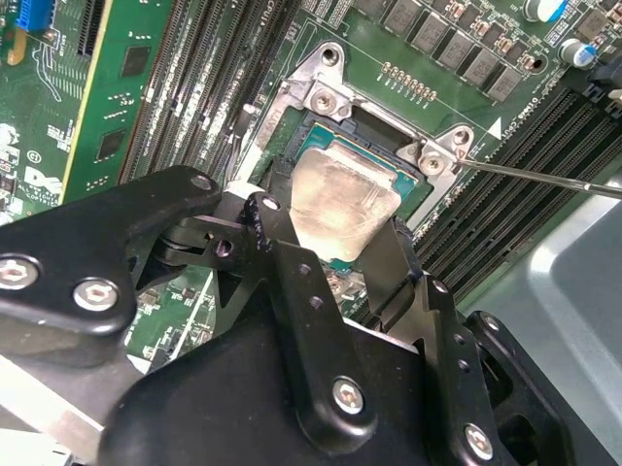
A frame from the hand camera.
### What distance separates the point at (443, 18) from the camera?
~11.8 centimetres

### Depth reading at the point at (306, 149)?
~13.6 centimetres

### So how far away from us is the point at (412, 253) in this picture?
~13.4 centimetres

